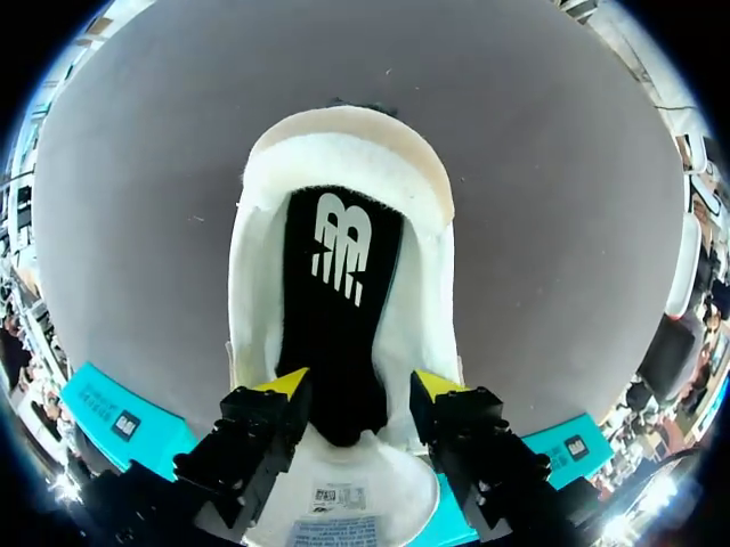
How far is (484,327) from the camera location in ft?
0.622

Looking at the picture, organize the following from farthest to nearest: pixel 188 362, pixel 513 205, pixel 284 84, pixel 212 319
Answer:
pixel 188 362
pixel 212 319
pixel 513 205
pixel 284 84

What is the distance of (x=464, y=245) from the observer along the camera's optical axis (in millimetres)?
164

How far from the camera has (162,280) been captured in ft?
0.565

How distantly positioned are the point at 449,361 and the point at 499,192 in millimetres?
128

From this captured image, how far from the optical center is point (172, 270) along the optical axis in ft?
0.554

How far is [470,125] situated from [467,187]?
4.7cm

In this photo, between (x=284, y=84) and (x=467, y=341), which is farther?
(x=467, y=341)

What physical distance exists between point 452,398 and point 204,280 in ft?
0.645

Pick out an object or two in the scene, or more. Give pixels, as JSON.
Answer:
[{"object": "black insole", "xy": [337, 296]}]

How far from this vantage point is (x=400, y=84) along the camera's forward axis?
12.4 cm

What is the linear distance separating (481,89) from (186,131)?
9.13 inches

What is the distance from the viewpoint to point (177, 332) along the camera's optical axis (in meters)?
0.192

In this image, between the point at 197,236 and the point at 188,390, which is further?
the point at 188,390

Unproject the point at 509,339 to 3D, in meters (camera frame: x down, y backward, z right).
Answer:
(0.057, -0.195, 0.140)

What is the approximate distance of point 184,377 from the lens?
0.217 meters

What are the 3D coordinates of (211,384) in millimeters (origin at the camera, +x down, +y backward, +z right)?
(120, -217, -172)

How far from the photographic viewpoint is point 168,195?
0.145 m
